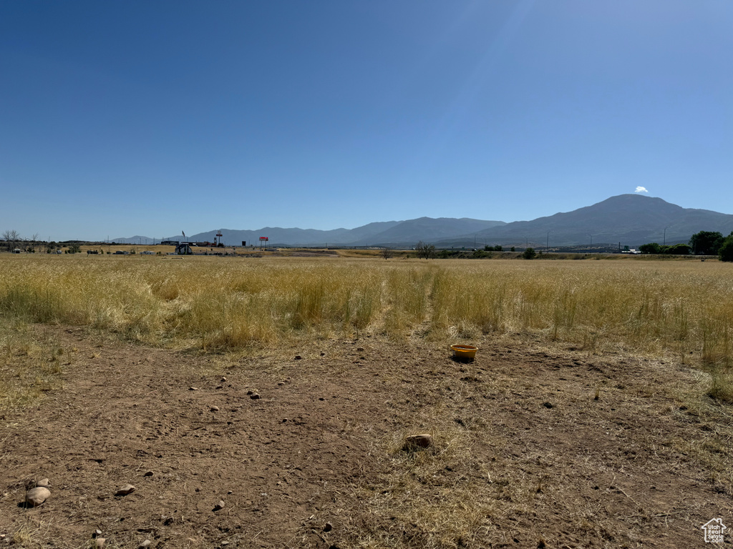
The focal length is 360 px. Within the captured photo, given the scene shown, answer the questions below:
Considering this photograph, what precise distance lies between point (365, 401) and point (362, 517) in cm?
185

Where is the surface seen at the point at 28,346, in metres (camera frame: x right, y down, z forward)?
(-5.31, 1.13, 5.67)

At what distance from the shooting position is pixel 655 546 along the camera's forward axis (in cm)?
214

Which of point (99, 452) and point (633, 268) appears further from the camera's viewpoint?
point (633, 268)

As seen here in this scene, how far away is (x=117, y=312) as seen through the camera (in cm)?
785

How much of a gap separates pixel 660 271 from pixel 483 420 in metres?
32.1

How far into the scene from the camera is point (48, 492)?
2473 millimetres

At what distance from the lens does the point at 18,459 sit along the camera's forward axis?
289 cm

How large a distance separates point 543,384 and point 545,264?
5706 centimetres

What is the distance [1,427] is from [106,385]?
1.21 metres

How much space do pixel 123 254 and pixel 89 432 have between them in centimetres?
8151

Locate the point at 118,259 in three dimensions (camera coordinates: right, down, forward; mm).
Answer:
(-26656, -1654, 38812)

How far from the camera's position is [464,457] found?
3.03 m

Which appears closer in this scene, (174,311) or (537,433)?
(537,433)

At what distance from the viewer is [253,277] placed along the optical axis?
46.5 feet

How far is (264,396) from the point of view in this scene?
433 cm

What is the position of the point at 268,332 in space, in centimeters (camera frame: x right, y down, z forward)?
(-185, 111, 685)

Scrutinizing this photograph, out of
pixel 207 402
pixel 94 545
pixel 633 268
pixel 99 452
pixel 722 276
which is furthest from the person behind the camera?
pixel 633 268

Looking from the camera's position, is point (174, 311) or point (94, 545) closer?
point (94, 545)

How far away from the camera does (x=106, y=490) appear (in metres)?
2.54

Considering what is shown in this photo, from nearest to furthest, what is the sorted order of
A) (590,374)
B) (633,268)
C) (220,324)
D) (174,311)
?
(590,374), (220,324), (174,311), (633,268)

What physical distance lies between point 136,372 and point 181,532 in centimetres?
360

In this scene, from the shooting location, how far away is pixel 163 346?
6.54 metres
